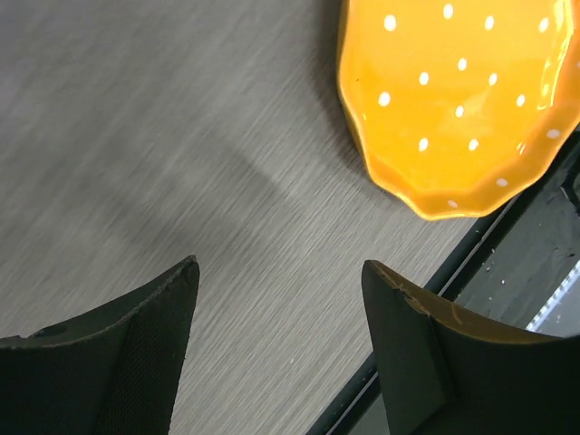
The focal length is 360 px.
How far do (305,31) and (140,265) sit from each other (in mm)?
145

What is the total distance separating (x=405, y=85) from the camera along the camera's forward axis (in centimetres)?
19.6

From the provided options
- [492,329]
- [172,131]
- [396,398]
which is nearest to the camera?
[492,329]

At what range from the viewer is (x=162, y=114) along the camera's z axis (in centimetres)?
16.3

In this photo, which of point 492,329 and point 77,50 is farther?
point 77,50

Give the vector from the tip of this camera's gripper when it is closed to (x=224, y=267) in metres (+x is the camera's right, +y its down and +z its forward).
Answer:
(-0.034, 0.009, 0.050)

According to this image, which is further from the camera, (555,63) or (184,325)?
(555,63)

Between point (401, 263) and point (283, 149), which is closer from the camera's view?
point (283, 149)

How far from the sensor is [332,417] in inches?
11.00

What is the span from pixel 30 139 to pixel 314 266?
159 mm

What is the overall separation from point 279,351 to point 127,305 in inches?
6.33

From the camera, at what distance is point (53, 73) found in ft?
0.469

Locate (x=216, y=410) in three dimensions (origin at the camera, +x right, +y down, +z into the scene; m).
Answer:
(-0.049, 0.125, 0.229)

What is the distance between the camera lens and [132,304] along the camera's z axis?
0.091 meters

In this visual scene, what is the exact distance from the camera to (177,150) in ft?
0.559

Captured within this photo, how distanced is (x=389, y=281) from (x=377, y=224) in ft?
0.409

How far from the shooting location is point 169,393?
0.107 meters

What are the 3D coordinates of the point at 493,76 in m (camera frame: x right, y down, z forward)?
(0.126, -0.089, 0.218)

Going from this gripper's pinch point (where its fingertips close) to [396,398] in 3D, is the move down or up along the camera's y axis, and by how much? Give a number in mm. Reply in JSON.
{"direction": "down", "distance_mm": 34}

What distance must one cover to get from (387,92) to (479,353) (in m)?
0.164

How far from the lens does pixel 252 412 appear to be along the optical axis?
242 millimetres

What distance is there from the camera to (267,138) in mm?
186

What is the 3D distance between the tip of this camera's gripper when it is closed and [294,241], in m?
0.063

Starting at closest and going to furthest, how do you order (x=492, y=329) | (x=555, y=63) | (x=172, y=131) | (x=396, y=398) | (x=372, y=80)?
(x=492, y=329) < (x=396, y=398) < (x=172, y=131) < (x=372, y=80) < (x=555, y=63)

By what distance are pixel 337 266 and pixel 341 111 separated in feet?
0.318

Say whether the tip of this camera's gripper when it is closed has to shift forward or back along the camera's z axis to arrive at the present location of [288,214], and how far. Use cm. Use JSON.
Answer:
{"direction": "forward", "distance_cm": 5.5}

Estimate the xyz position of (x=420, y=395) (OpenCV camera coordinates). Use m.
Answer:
(0.031, 0.042, 0.085)
